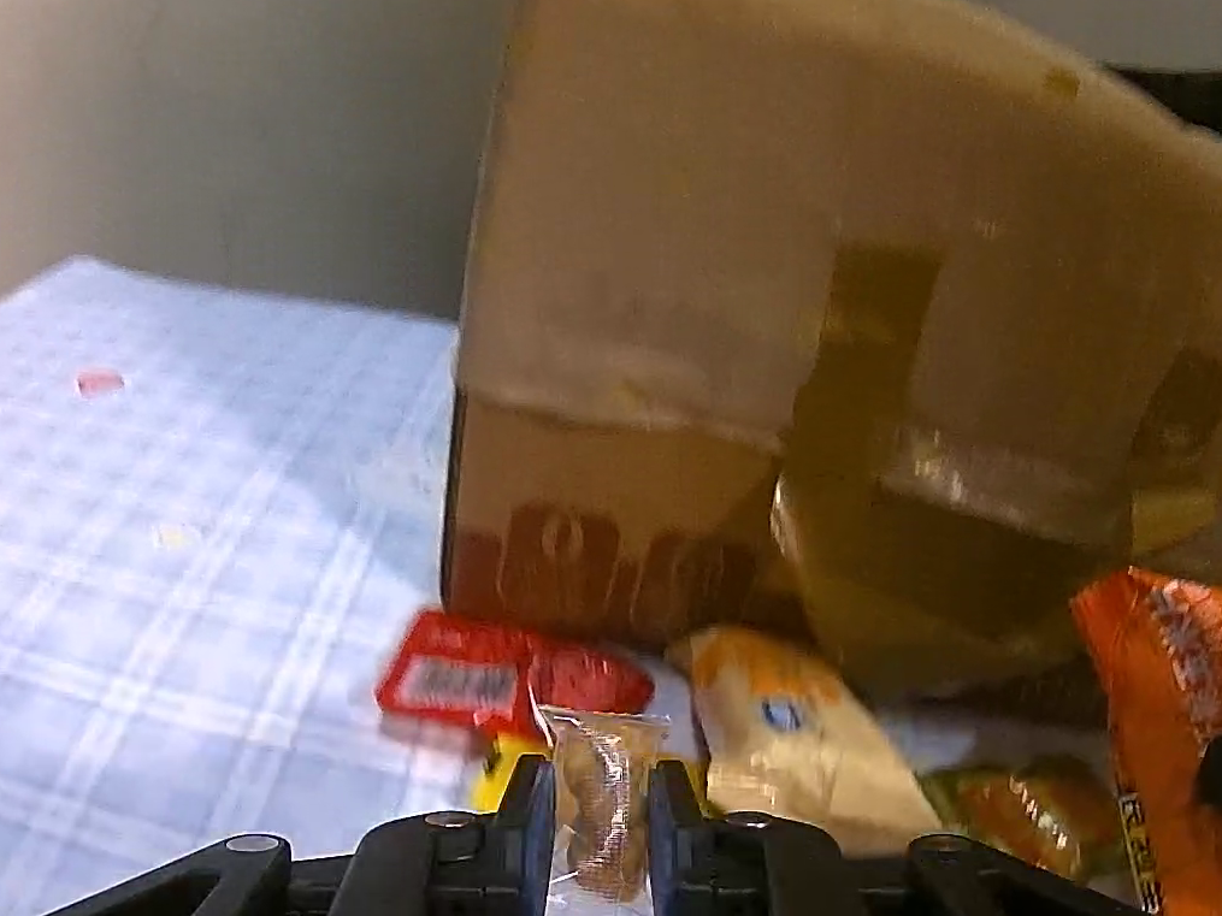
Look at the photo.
Of the two objects the red packet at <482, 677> and the large cardboard box at <863, 324>, which is shorter lengthwise in real life?
=> the red packet
Moving the red packet horizontally to reach the orange chip bag at <1191, 661>: right or left?
=> right
does moving the orange chip bag at <1191, 661> to the red packet mean bringing it closer to the camera or farther from the camera?
=> farther
The large cardboard box at <863, 324> won't move. To reach it, does the orange chip bag at <1191, 661> go up or down in the image?
=> up
